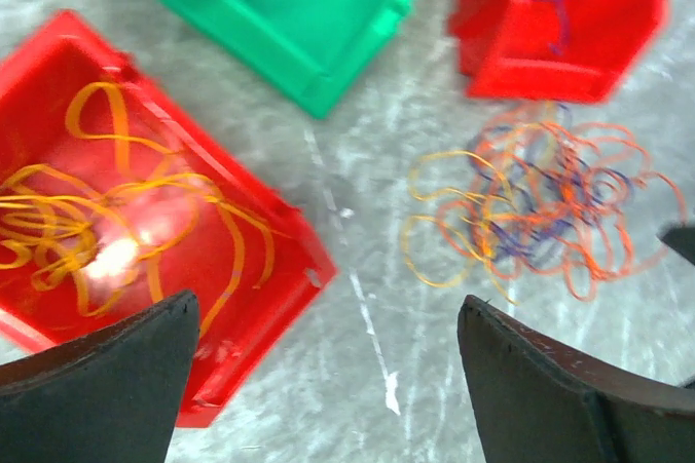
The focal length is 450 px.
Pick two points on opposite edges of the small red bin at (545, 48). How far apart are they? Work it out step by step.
True span ≈ 12.3 cm
Edges: (460, 51), (642, 51)
Span in the image = 642 - 460 = 182 px
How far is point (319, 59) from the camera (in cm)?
29.3
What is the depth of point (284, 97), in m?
0.290
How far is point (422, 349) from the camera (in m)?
0.328
